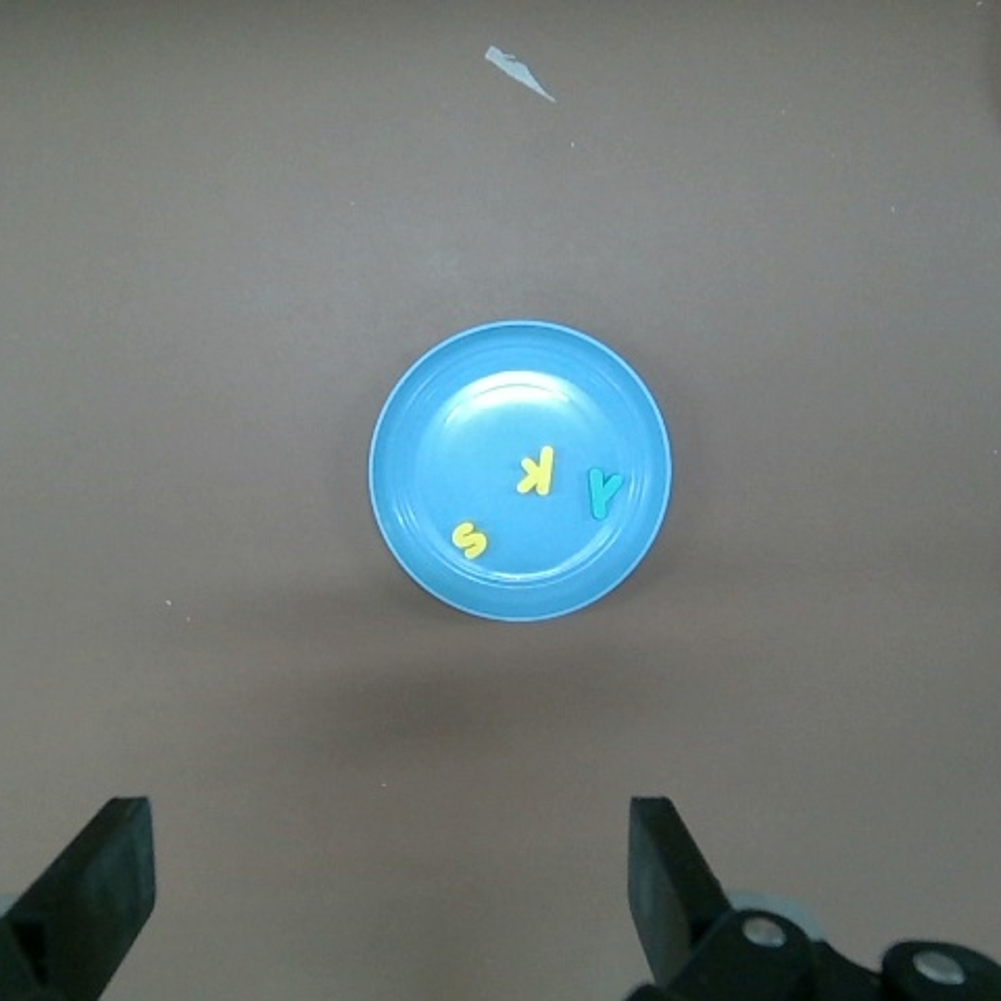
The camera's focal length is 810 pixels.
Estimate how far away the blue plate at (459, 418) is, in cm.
53.2
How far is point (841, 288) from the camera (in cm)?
53.4
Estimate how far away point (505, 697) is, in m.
0.573
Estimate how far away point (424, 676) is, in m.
0.572
